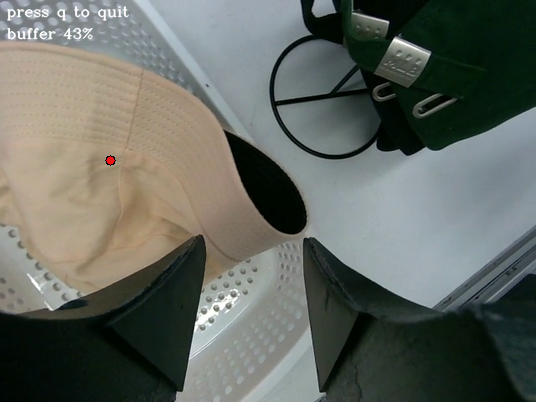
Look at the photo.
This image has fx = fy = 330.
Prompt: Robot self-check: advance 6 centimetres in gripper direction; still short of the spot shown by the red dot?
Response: Yes

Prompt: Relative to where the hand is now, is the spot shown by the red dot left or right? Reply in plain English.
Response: From what I can see, left.

